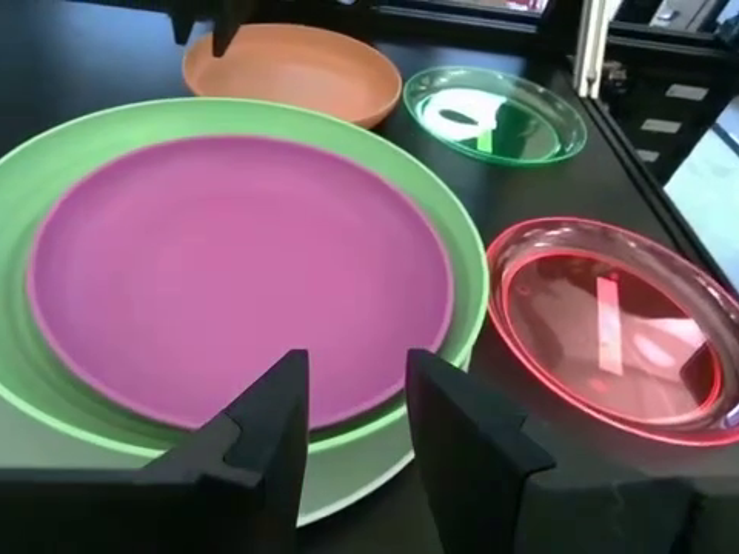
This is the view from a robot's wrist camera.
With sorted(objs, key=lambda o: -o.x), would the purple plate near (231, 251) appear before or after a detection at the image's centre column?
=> After.
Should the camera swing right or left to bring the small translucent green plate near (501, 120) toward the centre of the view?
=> Right.
